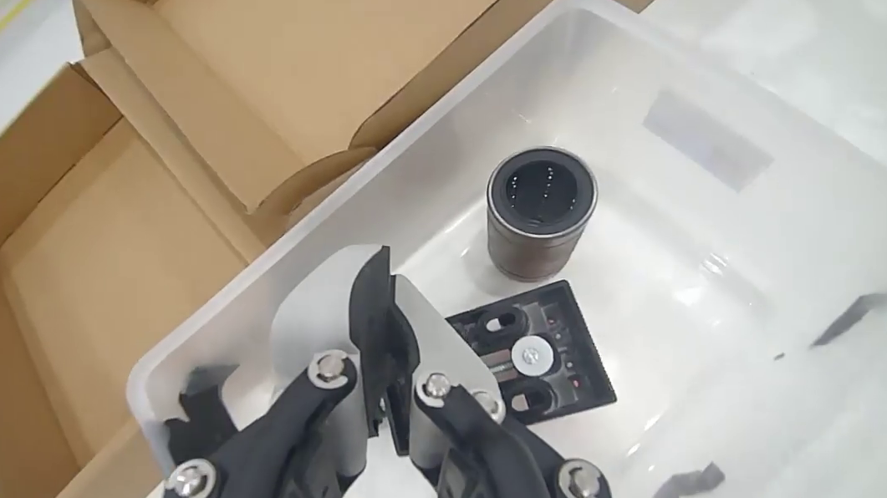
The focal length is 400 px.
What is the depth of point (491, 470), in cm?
7.4
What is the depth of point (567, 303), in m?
0.19
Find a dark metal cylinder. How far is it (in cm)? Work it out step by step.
Location: (543, 190)
Opposite edges: (487, 187), (580, 235)
Apparent size = sqrt((580 - 487)^2 + (235 - 187)^2) = 105 px
True size ≈ 4.8 cm
Depth = focal length * true size / apparent size = 400 * 4.8 / 105 = 18.3 cm
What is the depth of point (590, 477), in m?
0.07
